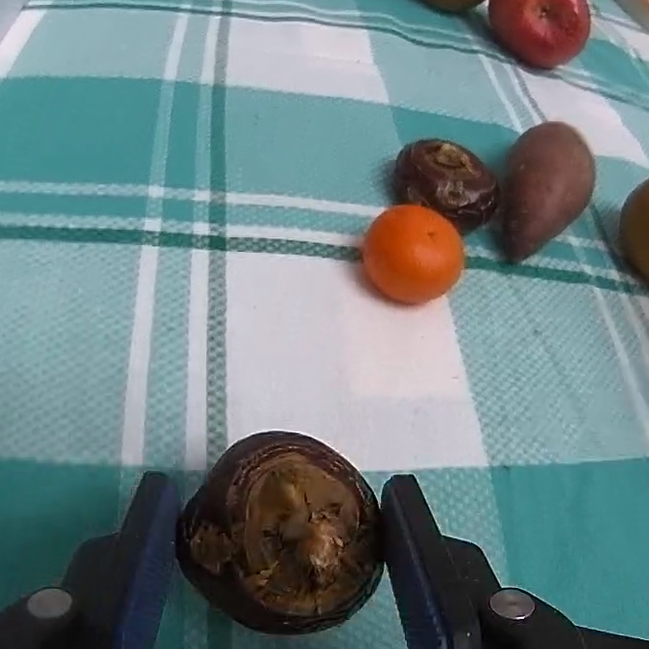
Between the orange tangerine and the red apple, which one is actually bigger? red apple
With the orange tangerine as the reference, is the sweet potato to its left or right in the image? right
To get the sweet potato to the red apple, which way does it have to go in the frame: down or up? up
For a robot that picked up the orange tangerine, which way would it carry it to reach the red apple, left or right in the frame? right
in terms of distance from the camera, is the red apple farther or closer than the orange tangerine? farther
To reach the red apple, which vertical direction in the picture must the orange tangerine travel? up
